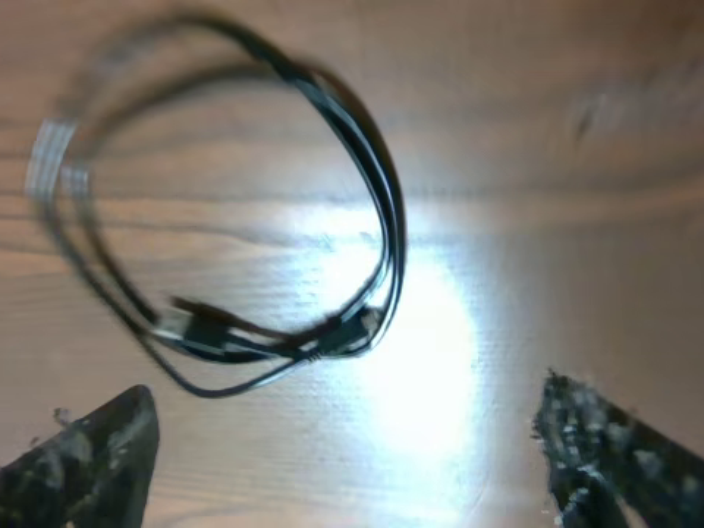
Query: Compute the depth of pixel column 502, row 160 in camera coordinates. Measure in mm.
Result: 173 mm
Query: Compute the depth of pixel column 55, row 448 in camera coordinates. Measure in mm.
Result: 68 mm
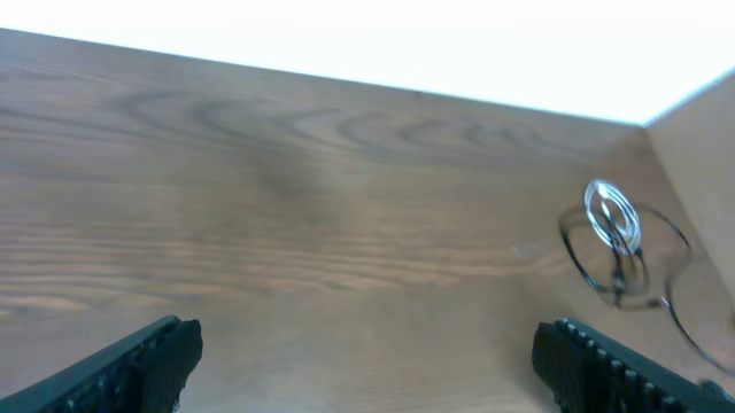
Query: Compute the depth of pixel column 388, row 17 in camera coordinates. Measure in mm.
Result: 530 mm
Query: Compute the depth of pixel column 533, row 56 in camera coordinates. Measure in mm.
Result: 649 mm
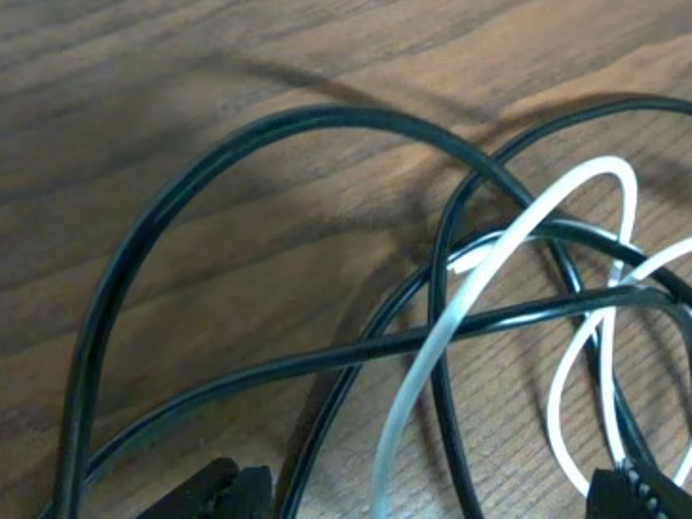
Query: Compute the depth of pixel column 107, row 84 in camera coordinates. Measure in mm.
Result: 162 mm
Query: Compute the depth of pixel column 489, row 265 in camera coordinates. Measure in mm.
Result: 161 mm
